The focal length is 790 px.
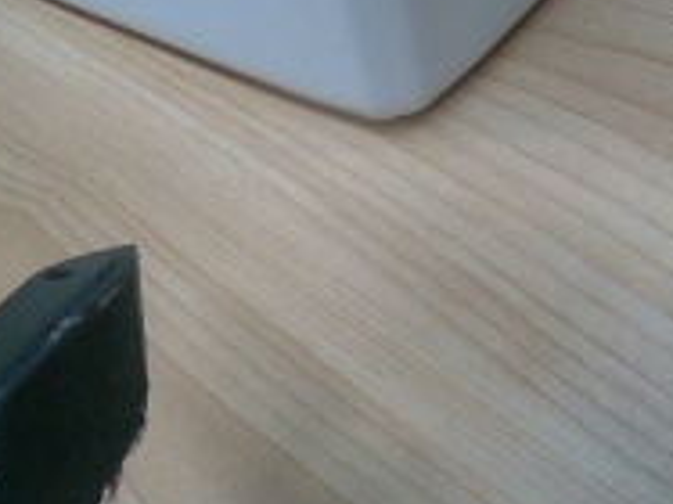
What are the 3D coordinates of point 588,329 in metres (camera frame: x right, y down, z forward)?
(0.043, 0.013, 0.131)

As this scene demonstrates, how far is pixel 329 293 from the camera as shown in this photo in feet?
0.49

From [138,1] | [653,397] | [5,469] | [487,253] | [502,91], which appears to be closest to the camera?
[5,469]

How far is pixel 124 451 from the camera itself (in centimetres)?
9.2

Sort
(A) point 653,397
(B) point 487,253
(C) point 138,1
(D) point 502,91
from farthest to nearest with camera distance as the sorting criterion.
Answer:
1. (C) point 138,1
2. (D) point 502,91
3. (B) point 487,253
4. (A) point 653,397

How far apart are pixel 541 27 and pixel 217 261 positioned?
94 mm

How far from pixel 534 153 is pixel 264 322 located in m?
0.07

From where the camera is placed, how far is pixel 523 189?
0.15 meters

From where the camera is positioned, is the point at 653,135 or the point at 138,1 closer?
the point at 653,135

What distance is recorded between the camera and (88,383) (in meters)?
0.08

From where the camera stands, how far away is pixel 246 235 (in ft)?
0.54

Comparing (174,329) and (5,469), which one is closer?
(5,469)

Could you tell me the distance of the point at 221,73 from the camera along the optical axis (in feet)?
0.66

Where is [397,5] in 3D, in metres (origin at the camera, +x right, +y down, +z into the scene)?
(0.012, -0.047, 0.148)

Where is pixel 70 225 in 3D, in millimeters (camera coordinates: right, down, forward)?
(-60, -6, 179)

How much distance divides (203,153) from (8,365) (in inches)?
4.70

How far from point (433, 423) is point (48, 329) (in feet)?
0.23

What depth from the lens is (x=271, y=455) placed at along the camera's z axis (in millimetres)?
131

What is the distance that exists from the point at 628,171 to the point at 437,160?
3.8cm

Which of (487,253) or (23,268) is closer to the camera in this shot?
(487,253)

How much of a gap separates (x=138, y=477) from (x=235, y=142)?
82 millimetres

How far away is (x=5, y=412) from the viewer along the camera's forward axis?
0.216 feet

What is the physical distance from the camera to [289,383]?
0.454ft
